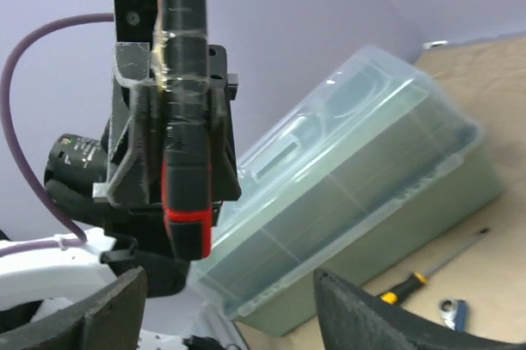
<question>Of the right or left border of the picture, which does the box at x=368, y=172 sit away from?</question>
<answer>Left.</answer>
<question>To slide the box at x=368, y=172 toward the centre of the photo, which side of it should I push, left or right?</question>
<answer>Right.</answer>
